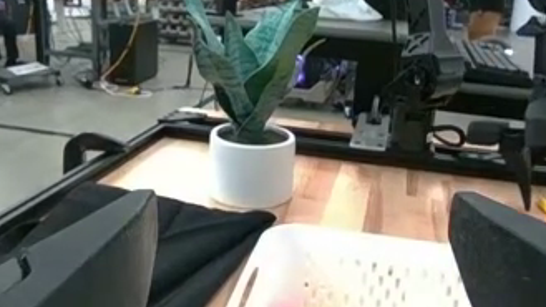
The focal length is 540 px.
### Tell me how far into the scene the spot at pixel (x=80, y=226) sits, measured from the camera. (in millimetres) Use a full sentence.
Looking through the camera, the spot at pixel (x=80, y=226) is about 86 mm away.

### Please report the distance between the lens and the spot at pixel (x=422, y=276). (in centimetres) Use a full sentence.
The spot at pixel (x=422, y=276) appears at a camera distance of 40.6 cm.

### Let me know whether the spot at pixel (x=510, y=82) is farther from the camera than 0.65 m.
Yes.

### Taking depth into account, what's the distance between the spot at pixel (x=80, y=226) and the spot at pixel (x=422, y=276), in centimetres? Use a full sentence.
The spot at pixel (x=80, y=226) and the spot at pixel (x=422, y=276) sit about 35.8 cm from each other.

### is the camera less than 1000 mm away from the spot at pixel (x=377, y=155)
Yes.

